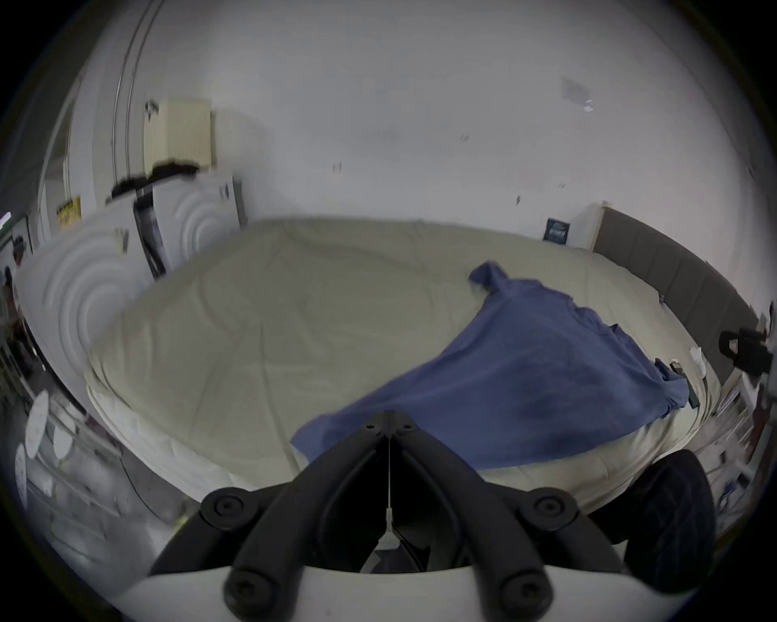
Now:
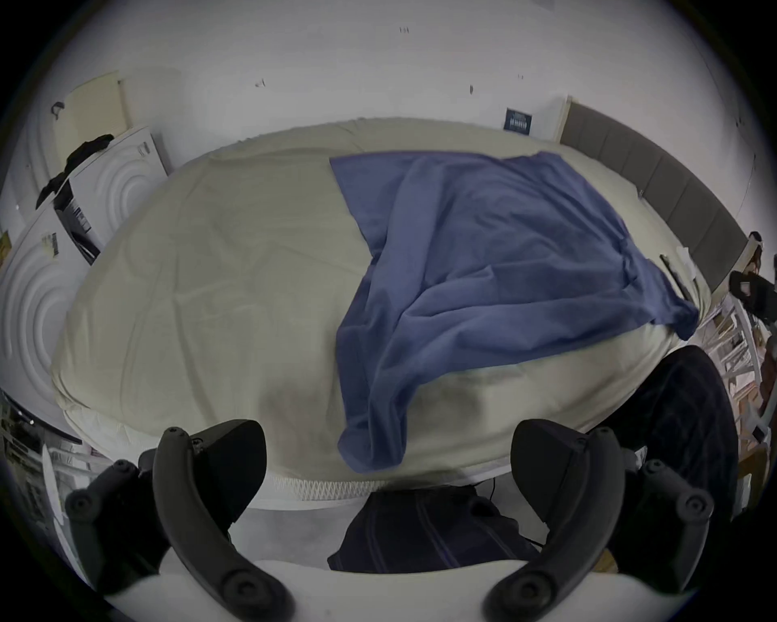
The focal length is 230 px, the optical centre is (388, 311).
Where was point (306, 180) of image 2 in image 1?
[379, 291]
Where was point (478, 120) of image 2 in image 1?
[523, 232]
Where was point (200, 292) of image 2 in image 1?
[289, 370]
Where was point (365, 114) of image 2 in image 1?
[424, 217]
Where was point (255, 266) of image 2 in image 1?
[339, 364]
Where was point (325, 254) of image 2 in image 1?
[395, 369]
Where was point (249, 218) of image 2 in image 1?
[331, 315]
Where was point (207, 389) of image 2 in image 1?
[293, 449]
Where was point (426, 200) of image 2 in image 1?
[473, 333]
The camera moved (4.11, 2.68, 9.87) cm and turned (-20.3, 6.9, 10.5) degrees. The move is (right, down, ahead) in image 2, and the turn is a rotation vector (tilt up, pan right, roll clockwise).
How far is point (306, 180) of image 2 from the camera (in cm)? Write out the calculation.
Match in image 1: (379, 291)
Lens distortion: too large to triangulate
Depth ≈ 33.5 cm
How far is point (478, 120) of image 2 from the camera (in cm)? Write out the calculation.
Match in image 1: (523, 232)
Lens distortion: too large to triangulate
Depth ≈ 85.4 cm
